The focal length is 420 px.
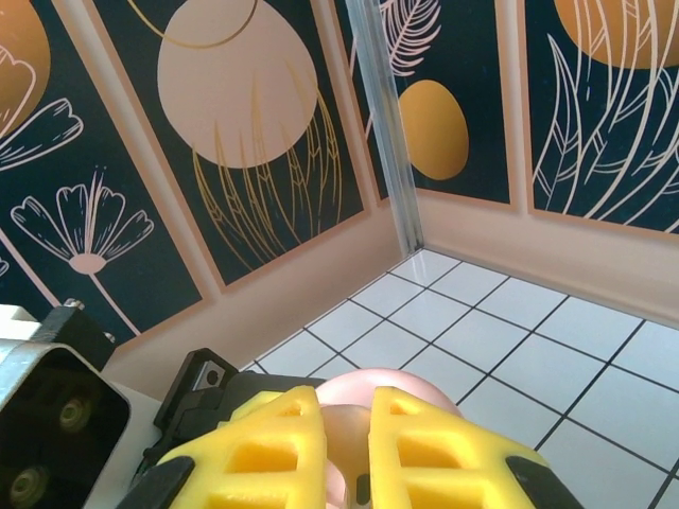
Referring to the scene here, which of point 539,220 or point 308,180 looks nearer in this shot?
point 539,220

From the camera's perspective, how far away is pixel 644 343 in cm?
51.7

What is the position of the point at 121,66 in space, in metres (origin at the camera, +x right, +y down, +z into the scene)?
(-0.283, -0.251, 0.540)

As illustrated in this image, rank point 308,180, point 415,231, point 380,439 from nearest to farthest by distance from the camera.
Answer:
point 380,439 → point 308,180 → point 415,231

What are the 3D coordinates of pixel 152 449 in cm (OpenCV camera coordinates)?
(-6.6, 6.7, 14.6)

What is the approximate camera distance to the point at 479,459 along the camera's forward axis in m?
0.062

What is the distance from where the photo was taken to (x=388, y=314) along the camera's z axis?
0.703m

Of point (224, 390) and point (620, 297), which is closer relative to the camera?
point (224, 390)

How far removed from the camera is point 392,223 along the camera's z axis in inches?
34.90

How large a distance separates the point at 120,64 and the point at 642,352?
2.461 feet

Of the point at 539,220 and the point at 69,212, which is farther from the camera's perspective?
the point at 539,220

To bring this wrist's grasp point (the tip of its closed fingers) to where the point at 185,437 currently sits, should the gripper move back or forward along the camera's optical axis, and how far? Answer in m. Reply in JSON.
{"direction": "forward", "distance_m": 0.049}

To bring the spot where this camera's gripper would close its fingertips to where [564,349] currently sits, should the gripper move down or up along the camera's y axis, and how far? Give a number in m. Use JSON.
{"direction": "down", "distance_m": 0.084}

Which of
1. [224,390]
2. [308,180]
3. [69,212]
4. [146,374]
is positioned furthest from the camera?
[308,180]

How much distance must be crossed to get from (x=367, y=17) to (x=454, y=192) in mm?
337

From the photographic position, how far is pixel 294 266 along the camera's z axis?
77.2 cm

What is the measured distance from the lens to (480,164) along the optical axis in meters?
0.692

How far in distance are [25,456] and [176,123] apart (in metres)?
0.575

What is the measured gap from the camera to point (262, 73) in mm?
652

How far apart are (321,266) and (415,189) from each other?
24.9 centimetres

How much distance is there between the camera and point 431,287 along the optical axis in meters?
0.736

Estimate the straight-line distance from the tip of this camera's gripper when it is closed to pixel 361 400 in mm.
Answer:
16

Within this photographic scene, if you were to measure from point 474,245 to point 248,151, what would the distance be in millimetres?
446

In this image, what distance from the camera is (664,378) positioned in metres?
0.470

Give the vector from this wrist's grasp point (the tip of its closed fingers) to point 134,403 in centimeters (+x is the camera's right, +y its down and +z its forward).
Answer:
(-7.4, 1.7, 5.4)

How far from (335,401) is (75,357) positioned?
0.071 m

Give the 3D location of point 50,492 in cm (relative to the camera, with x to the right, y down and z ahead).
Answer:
(-7.5, 6.1, 10.7)
